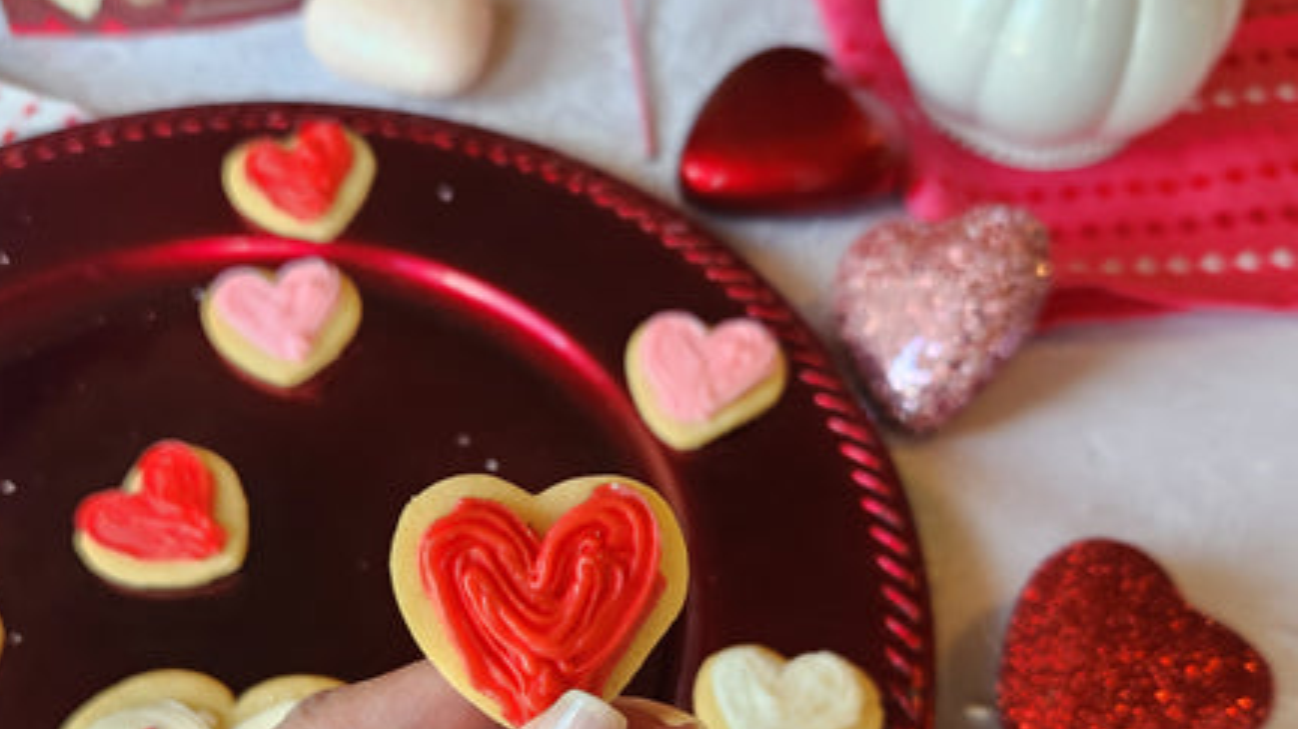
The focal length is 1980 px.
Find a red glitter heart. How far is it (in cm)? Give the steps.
Location: (1122, 670)
Opposite edges: (1008, 628), (1263, 721)
Apparent size = sqrt((1263 - 1008)^2 + (721 - 628)^2) = 271 px
Actual size: about 6.4 cm
Distance from the camera = focal length * actual size / apparent size = 1980 * 6.4 / 271 = 46.8 cm
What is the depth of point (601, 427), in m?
0.52
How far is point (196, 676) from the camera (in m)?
0.48
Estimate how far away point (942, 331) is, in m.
0.51
